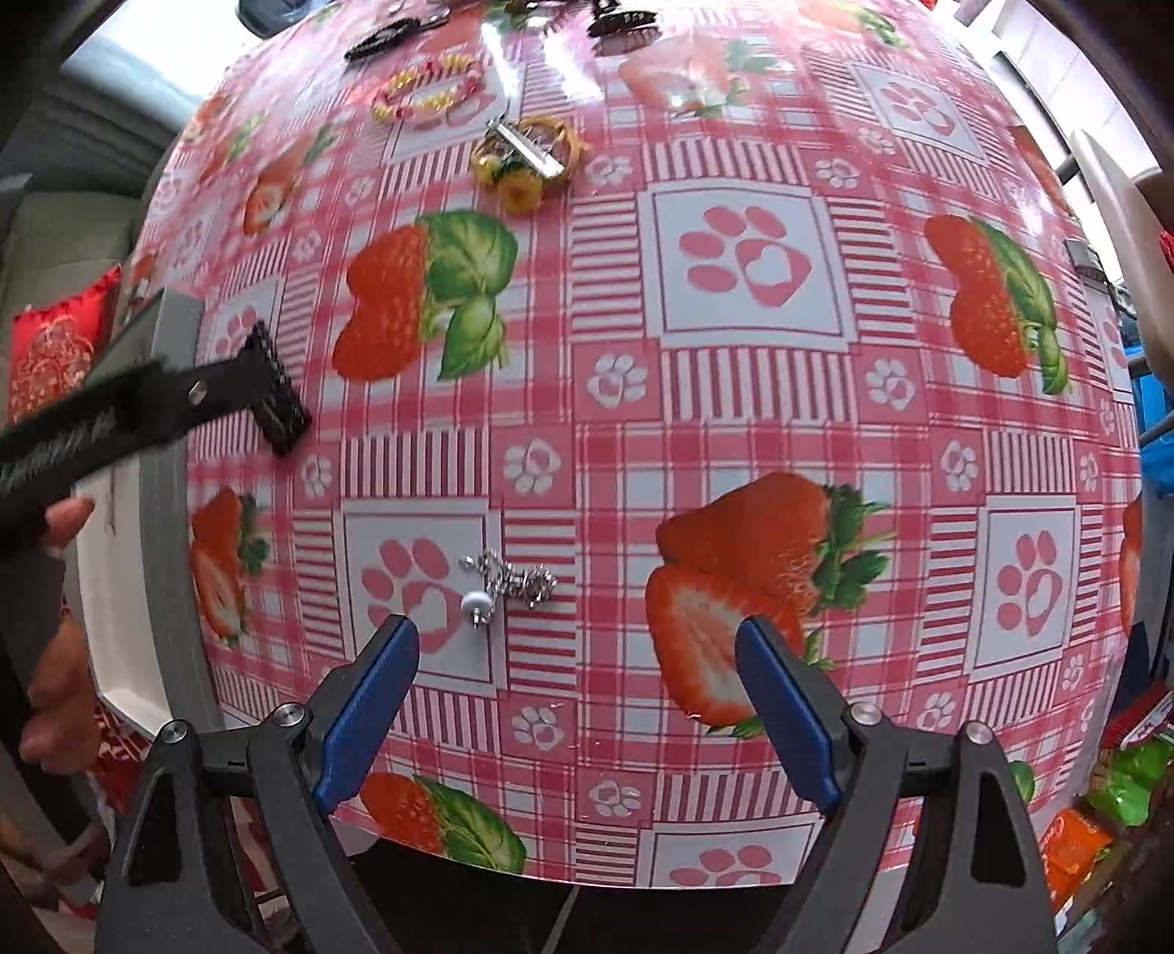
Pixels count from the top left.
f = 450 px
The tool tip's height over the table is 0.016 meters.
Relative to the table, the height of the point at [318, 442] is 0.000 meters.
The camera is 0.143 meters above the table.
